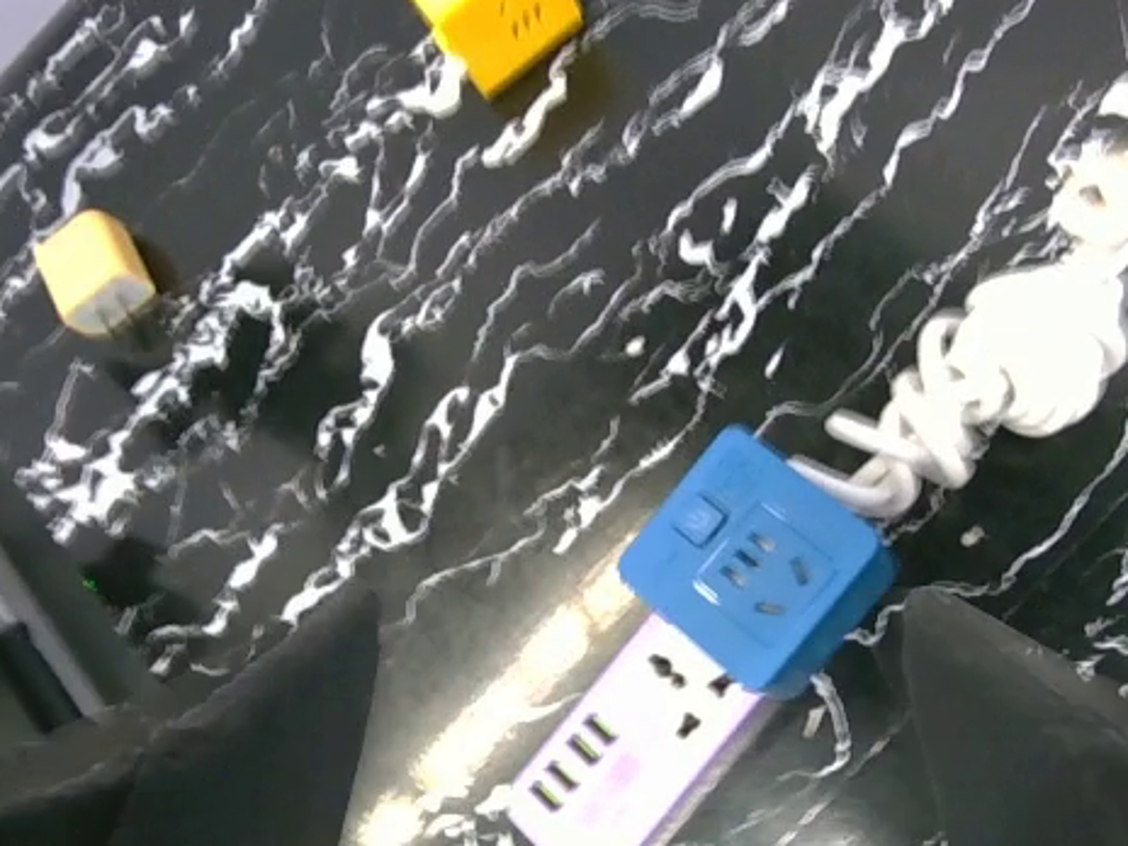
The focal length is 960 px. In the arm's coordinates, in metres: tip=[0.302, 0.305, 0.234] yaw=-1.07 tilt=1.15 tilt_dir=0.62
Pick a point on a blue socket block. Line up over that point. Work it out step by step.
Blue socket block: at (754, 562)
Going straight down, the gripper lands at: (760, 673)
Error right in the image: about 0.000 m
Error up in the image: about 0.032 m
Image right, in the arm's axes = (cos(yaw), sin(yaw)) = (cos(-1.07), sin(-1.07)) = (0.480, -0.877)
Image up, in the arm's axes = (-sin(yaw), cos(yaw)) = (0.877, 0.480)
Move = error right * image right + error up * image up = 0.000 * (0.480, -0.877) + 0.032 * (0.877, 0.480) = (0.028, 0.015) m
Goal = tip + move = (0.302, 0.305) + (0.028, 0.015) = (0.330, 0.320) m
Length of the move = sqrt(0.028^2 + 0.015^2) = 0.032 m
Already lined up (within 0.02 m)? 0.032 >= 0.02, so no
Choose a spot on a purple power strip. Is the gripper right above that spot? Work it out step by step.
Purple power strip: at (664, 723)
Going straight down, the gripper lands at: (760, 673)
Error right in the image: about -0.042 m
Error up in the image: about -0.011 m
Image right, in the arm's axes = (cos(yaw), sin(yaw)) = (cos(-1.07), sin(-1.07)) = (0.480, -0.877)
Image up, in the arm's axes = (-sin(yaw), cos(yaw)) = (0.877, 0.480)
Move = error right * image right + error up * image up = -0.042 * (0.480, -0.877) + (-0.011) * (0.877, 0.480) = (-0.030, 0.032) m
Goal = tip + move = (0.302, 0.305) + (-0.030, 0.032) = (0.272, 0.337) m
Length of the move = sqrt((-0.030)^2 + 0.032^2) = 0.044 m
Lined up (within 0.02 m)? 0.044 >= 0.02, so no
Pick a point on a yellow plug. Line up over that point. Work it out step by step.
Yellow plug: at (91, 266)
Going straight down, the gripper lands at: (760, 673)
Error right in the image: about -0.323 m
Error up in the image: about 0.204 m
Image right, in the arm's axes = (cos(yaw), sin(yaw)) = (cos(-1.07), sin(-1.07)) = (0.480, -0.877)
Image up, in the arm's axes = (-sin(yaw), cos(yaw)) = (0.877, 0.480)
Move = error right * image right + error up * image up = -0.323 * (0.480, -0.877) + 0.204 * (0.877, 0.480) = (0.024, 0.381) m
Goal = tip + move = (0.302, 0.305) + (0.024, 0.381) = (0.326, 0.686) m
Length of the move = sqrt(0.024^2 + 0.381^2) = 0.382 m
Already lined up (within 0.02 m)? 0.382 >= 0.02, so no
